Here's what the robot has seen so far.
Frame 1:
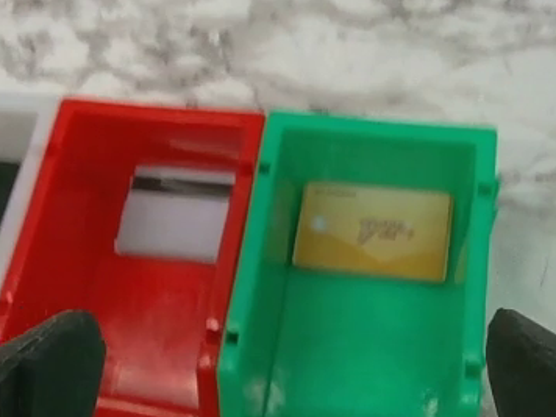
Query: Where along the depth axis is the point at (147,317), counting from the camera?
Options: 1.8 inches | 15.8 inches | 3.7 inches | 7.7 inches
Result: 15.8 inches
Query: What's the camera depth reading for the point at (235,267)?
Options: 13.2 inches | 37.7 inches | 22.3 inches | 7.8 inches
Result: 13.2 inches
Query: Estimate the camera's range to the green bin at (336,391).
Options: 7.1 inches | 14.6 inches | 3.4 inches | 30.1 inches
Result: 14.6 inches
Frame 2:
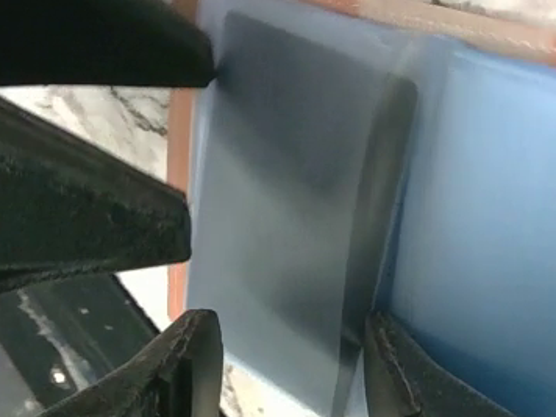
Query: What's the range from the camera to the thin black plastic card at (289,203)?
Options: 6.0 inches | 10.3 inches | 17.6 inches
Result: 6.0 inches
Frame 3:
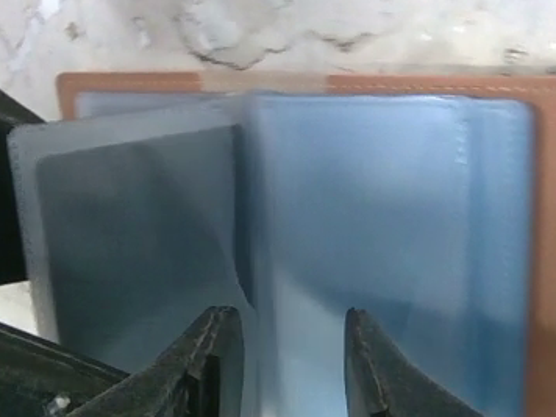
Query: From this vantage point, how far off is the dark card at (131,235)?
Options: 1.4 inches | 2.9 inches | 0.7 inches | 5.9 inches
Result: 5.9 inches
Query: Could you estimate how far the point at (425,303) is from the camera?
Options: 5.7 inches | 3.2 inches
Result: 5.7 inches
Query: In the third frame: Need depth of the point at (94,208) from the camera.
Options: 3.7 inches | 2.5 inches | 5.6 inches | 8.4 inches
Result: 5.6 inches
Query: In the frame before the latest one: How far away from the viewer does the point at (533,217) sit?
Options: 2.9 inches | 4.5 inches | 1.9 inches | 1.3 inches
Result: 4.5 inches
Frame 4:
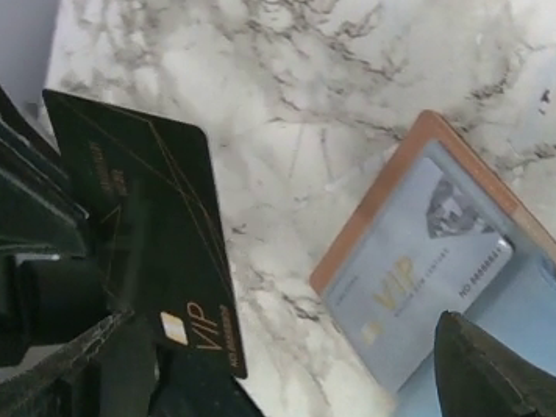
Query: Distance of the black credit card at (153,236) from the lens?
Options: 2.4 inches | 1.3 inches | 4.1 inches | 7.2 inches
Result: 7.2 inches
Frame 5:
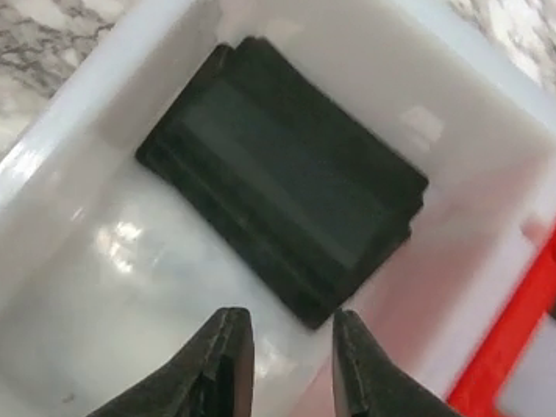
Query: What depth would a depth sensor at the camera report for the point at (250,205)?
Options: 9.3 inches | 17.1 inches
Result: 9.3 inches
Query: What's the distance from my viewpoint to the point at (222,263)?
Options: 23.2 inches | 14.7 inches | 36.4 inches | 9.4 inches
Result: 9.4 inches
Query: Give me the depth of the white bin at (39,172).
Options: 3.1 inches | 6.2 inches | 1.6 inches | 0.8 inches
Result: 6.2 inches
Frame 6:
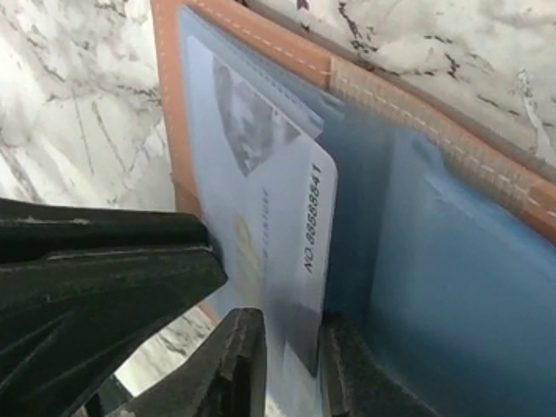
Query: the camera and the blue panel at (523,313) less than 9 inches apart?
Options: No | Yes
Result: Yes
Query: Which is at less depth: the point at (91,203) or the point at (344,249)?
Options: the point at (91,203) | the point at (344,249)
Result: the point at (344,249)
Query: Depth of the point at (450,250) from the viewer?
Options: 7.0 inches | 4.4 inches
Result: 4.4 inches
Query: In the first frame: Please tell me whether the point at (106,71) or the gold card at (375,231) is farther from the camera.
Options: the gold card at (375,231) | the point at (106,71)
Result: the point at (106,71)
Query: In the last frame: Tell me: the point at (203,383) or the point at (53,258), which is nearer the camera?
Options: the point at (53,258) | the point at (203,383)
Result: the point at (203,383)
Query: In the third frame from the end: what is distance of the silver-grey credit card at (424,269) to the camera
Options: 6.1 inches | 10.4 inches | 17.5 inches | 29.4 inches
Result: 10.4 inches
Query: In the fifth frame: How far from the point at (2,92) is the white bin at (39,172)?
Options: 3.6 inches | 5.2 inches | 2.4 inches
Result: 3.6 inches
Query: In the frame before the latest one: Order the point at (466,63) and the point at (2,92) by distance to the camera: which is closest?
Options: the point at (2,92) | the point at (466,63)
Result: the point at (466,63)
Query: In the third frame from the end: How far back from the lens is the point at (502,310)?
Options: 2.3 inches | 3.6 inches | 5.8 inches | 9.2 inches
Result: 9.2 inches
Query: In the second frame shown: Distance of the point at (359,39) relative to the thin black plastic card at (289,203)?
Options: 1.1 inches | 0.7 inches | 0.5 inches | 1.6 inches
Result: 1.6 inches
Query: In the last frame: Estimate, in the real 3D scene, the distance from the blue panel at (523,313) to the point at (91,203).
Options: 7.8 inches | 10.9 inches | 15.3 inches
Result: 7.8 inches
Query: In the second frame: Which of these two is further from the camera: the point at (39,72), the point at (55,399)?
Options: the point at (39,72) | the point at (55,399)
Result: the point at (55,399)
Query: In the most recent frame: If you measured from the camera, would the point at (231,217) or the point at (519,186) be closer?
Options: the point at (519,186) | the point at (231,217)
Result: the point at (519,186)
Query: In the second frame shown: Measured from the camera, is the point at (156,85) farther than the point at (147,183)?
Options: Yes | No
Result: Yes
